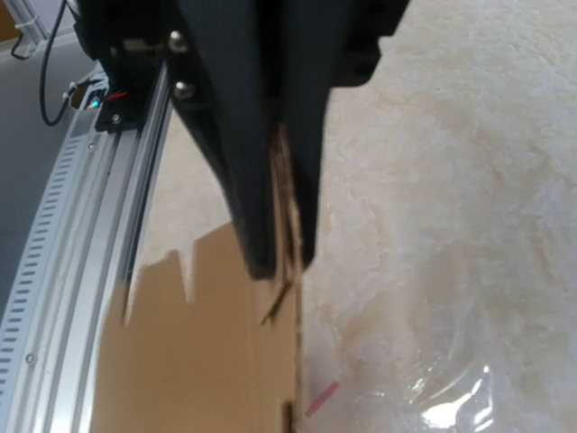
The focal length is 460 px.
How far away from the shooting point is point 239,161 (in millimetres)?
97

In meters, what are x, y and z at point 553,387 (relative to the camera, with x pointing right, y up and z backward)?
(0.206, -0.130, -0.310)

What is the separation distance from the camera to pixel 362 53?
151mm

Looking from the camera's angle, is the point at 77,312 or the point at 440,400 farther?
the point at 77,312

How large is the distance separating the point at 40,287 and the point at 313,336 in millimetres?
290

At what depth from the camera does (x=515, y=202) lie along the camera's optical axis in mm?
410

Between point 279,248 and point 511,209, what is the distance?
0.375 metres

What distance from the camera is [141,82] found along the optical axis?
603mm

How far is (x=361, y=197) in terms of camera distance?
1.462 feet

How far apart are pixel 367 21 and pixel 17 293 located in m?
0.456

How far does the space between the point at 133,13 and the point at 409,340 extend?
0.310 m

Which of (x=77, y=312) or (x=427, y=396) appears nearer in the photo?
(x=427, y=396)

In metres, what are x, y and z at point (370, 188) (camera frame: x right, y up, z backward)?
(0.086, 0.029, -0.450)

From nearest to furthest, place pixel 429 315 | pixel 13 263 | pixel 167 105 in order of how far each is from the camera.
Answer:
pixel 429 315, pixel 13 263, pixel 167 105

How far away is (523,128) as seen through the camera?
0.460 m

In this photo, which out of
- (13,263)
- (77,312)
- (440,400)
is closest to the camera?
(440,400)

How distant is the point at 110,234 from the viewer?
472 mm

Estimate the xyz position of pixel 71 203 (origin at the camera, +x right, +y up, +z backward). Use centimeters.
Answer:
(-24.8, 1.6, -50.8)

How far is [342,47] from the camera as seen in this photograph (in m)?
0.100

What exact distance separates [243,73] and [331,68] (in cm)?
1.9

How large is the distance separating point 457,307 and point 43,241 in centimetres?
43.2

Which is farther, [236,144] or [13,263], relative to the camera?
[13,263]

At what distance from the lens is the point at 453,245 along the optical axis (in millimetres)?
397
